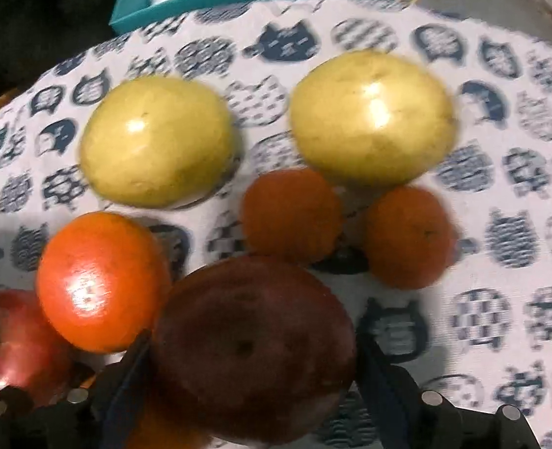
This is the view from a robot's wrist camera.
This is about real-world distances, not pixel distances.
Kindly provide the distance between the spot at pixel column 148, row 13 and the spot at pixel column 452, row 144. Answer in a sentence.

The direct distance between the spot at pixel column 148, row 13 and the spot at pixel column 452, row 144 works out to 33.0 cm.

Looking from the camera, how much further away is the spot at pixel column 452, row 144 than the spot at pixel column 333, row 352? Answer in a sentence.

Measured from the camera, the spot at pixel column 452, row 144 sits behind the spot at pixel column 333, row 352 by 3.3 cm.

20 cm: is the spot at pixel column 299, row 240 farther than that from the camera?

no

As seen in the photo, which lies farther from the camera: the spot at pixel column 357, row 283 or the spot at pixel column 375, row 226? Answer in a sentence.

Looking at the spot at pixel column 357, row 283 and the spot at pixel column 375, row 226, the one further back is the spot at pixel column 357, row 283.

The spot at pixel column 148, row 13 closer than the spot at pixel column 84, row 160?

no

